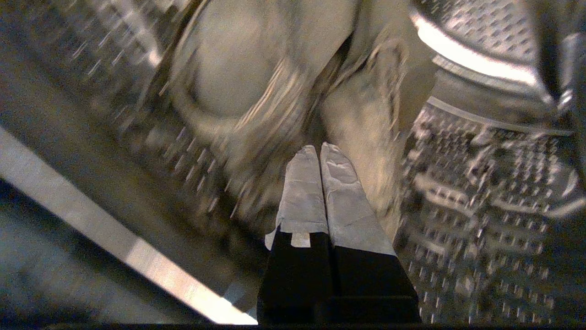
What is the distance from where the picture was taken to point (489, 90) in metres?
0.358

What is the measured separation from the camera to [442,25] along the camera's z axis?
348 millimetres

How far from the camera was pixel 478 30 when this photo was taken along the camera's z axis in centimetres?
34.3

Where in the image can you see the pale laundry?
[256,82]

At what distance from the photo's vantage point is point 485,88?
35.8cm
